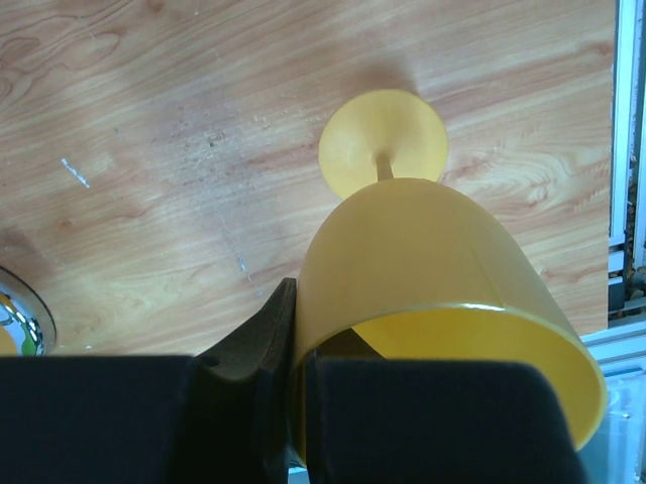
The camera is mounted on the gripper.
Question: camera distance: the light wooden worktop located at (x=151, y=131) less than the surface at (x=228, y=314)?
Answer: yes

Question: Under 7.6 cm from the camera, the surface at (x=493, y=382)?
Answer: yes

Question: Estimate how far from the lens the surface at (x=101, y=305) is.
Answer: 35.6 cm

